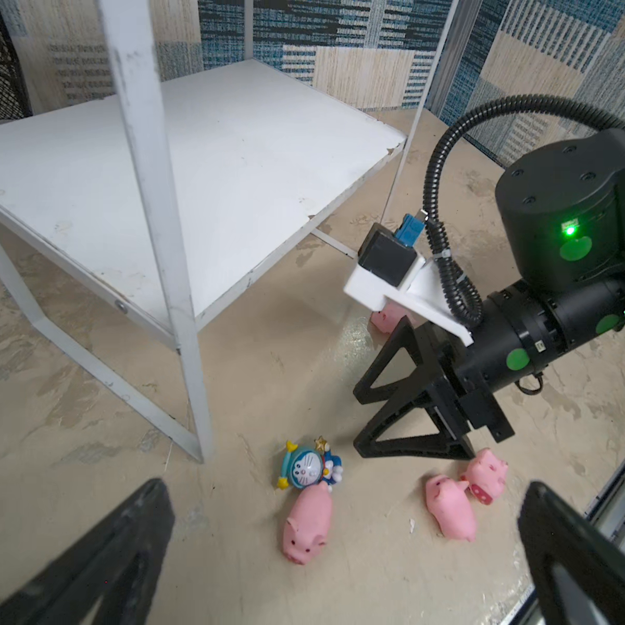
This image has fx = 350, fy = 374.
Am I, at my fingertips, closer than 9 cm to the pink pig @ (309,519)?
no
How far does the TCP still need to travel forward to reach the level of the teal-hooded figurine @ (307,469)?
approx. 127 mm
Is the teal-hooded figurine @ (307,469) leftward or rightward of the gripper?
left
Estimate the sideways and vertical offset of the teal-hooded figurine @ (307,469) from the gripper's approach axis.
left: 31 mm / down: 142 mm
